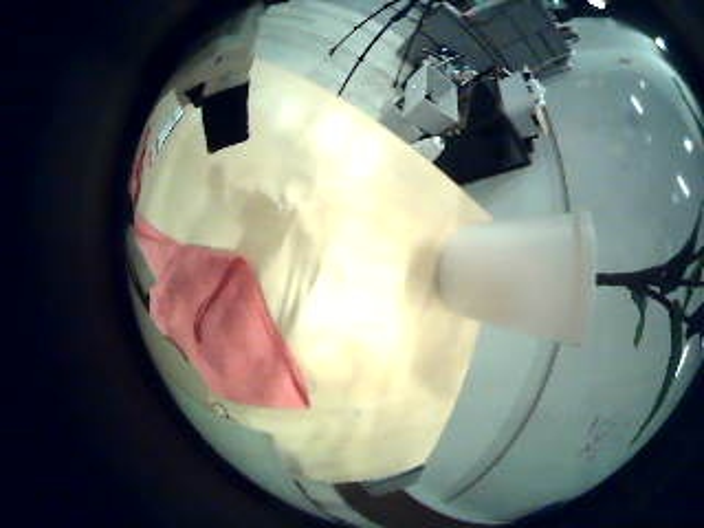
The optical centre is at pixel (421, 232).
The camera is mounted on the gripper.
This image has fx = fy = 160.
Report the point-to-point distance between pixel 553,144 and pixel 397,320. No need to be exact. Between pixel 553,144 and pixel 397,320, the distance is 48 in.
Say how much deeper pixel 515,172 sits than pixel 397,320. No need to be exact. The camera's distance to pixel 515,172 is greater than its distance to pixel 397,320 by 29 in.
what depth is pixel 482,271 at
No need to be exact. The image puts pixel 482,271 at a depth of 8 in.
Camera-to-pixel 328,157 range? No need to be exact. From where the picture was taken, pixel 328,157 is about 7 in away.
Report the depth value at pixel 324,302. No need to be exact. The distance from the camera to pixel 324,302 is 6 in.
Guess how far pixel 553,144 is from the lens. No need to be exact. Pixel 553,144 has a depth from the camera of 30 in.
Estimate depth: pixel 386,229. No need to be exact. Pixel 386,229 sits 8 in from the camera.
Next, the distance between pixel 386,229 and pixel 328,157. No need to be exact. The distance from pixel 386,229 to pixel 328,157 is 4 in.
